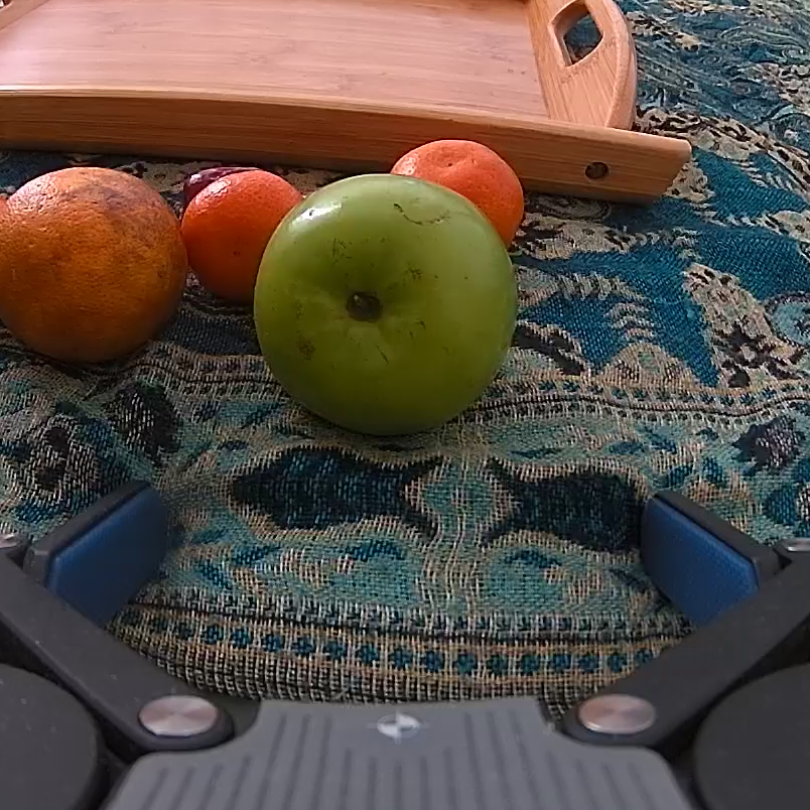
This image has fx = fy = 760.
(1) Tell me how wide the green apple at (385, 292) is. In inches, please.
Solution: 2.1 in
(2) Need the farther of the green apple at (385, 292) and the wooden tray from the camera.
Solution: the wooden tray
